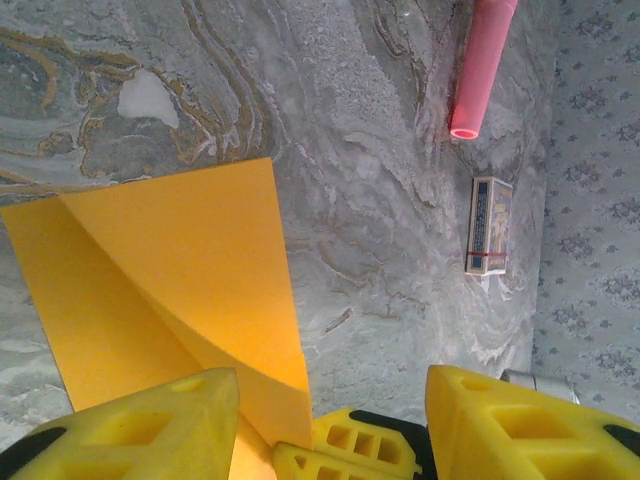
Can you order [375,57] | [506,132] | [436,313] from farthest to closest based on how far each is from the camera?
[506,132]
[436,313]
[375,57]

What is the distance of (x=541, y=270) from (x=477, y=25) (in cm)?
47.2

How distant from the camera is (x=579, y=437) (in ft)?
0.20

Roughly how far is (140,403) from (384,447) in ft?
0.46

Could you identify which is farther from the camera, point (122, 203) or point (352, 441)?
point (352, 441)

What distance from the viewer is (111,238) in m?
0.13

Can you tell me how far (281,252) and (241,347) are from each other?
0.05 metres

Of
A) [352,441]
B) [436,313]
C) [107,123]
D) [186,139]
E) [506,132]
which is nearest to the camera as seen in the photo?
[107,123]

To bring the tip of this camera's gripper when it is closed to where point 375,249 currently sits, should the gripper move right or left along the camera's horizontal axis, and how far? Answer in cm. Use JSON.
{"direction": "right", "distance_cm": 3.1}

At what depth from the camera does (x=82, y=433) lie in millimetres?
63

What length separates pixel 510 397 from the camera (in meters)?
0.07

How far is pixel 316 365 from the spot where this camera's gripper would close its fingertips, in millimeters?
127

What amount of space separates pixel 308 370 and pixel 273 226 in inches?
3.23

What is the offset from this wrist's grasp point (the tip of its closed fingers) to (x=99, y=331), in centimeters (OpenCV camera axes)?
(-7.6, -0.5, 3.7)

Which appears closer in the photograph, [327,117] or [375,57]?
[327,117]

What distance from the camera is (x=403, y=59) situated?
25.7cm

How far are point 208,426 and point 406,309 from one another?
22.8cm

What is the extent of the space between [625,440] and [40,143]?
0.499 ft

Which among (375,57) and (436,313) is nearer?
(375,57)

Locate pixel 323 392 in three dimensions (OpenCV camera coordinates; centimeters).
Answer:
(-0.1, 8.6, 22.1)

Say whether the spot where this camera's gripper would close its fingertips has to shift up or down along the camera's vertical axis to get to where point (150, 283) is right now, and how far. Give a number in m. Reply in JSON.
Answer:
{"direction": "up", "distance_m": 0.020}

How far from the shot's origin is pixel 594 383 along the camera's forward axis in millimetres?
598

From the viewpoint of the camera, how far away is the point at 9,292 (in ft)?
0.36

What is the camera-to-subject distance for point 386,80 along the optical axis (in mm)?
244

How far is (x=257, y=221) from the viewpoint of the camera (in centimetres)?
17.6

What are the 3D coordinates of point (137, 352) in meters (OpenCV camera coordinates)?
(-0.067, 0.040, 0.139)

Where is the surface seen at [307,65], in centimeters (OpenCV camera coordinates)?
(-0.9, -8.6, 19.3)
